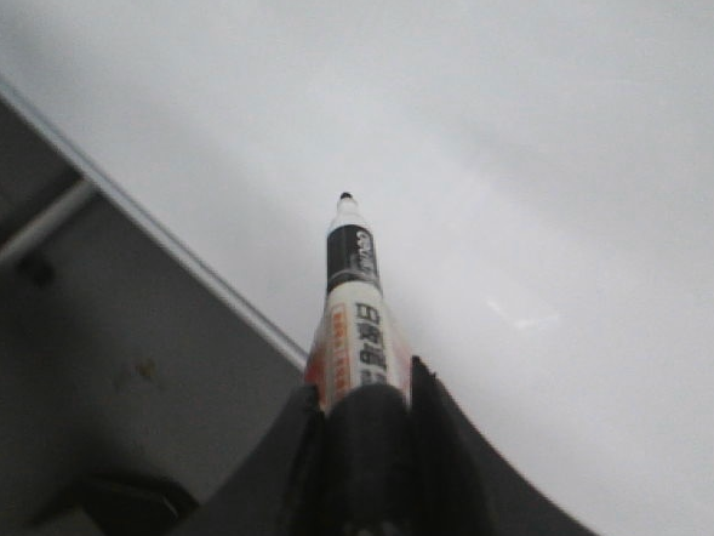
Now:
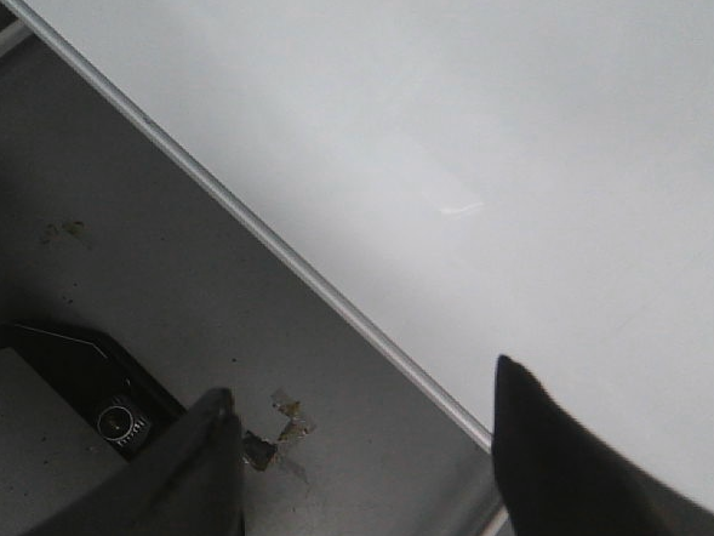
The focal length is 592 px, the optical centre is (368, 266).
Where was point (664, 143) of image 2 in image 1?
out of view
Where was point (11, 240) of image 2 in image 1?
[87, 387]
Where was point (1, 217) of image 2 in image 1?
[79, 365]
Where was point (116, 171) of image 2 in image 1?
[188, 311]
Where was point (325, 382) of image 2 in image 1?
hidden
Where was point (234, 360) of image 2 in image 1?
hidden
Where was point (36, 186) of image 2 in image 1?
[113, 331]
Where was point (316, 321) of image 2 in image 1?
hidden
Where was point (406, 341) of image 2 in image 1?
hidden
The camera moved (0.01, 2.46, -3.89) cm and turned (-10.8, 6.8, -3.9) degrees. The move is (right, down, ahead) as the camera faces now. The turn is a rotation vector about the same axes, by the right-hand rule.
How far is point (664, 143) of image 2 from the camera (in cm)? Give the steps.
Match in image 1: out of view, so can't triangulate
Depth ≈ 28.9 cm
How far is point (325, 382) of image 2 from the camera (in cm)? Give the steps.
Match in image 1: hidden, so can't triangulate
Depth ≈ 99.4 cm
